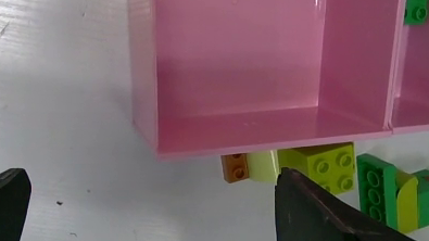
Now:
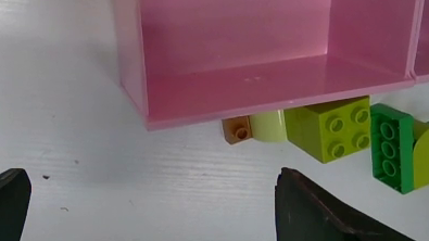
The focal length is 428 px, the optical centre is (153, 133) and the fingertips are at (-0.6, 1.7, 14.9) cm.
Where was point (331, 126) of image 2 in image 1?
[318, 168]
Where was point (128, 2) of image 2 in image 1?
[145, 51]
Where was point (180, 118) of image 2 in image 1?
[186, 152]
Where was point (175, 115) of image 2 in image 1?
[182, 149]
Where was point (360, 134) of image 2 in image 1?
[344, 176]
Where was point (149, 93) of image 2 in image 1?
[159, 128]
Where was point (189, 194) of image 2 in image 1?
[189, 229]
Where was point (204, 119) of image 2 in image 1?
[208, 154]
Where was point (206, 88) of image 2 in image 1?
[210, 129]
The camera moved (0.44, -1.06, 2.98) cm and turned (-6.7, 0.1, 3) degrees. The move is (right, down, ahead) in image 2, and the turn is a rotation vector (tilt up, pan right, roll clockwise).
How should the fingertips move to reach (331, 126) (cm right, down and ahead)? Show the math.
Same point in image 1: (318, 168)
Lens distortion: small
Corrected for the turn = (318, 168) rotated by (6.7, -0.1, -3) degrees = (317, 109)
Shift in y = 109 - 126 = -17 px
Pixels from centre = 109 - 133 = -24 px
Depth = (focal length * move down - pixels from centre * move ahead) / shift = (428 * (-1.06) - (-24) * 2.98) / (-17) = (-453.68 - (-71.52)) / (-17) = -382.16 / (-17) = 22.5 cm
Right of the camera = (x - centre x) * depth / focal length = (331 - 153) * 22.5 / 428 = 9.4 cm
Down from the camera = (y - centre y) * depth / focal length = (126 - 133) * 22.5 / 428 = -0.4 cm
Offset = (right, down, depth) - fingertips = (9.4, -0.4, 22.5) - (-0.6, 1.7, 14.9) = (10.0, -2.1, 7.6) cm
Between the fingers? no
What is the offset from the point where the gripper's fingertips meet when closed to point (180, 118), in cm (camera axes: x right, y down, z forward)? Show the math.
Same point in image 1: (186, 152)
Lens distortion: small
Corrected for the turn = (186, 152) rotated by (6.7, -0.1, -3) degrees = (185, 100)
Shift in y = 100 - 118 = -18 px
Pixels from centre = 100 - 133 = -33 px
Depth = (focal length * move down - pixels from centre * move ahead) / shift = (428 * (-1.06) - (-33) * 2.98) / (-18) = (-453.68 - (-98.34)) / (-18) = -355.34 / (-18) = 19.7 cm
Right of the camera = (x - centre x) * depth / focal length = (180 - 153) * 19.7 / 428 = 1.2 cm
Down from the camera = (y - centre y) * depth / focal length = (118 - 133) * 19.7 / 428 = -0.7 cm
Offset = (right, down, depth) - fingertips = (1.2, -0.7, 19.7) - (-0.6, 1.7, 14.9) = (1.8, -2.4, 4.8) cm
Between the fingers? no
